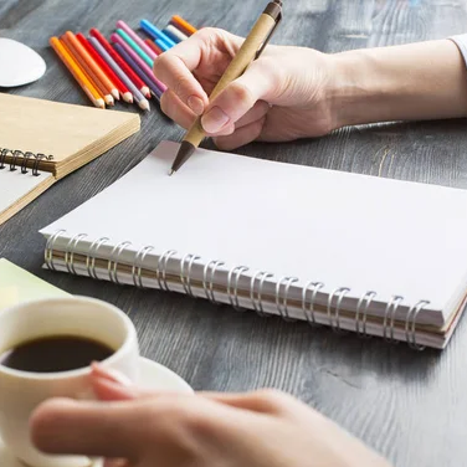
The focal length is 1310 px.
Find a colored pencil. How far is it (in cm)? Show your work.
Pixel: (121, 75)
Edge pixels: (90, 37), (149, 109)
Span in pixels = √((149 − 90)² + (109 − 37)²) = 93 px
Physical span ≈ 6.0 cm
Depth = focal length × physical span / span in pixels = 1310 × 6.0 / 93 = 84.5 cm
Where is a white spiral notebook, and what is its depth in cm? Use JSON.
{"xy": [287, 242], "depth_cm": 62.3}
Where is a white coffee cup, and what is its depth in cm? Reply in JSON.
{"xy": [42, 386], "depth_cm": 47.6}
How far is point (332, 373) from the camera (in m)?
0.563
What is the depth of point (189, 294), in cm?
61.4
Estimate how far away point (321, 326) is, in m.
0.589
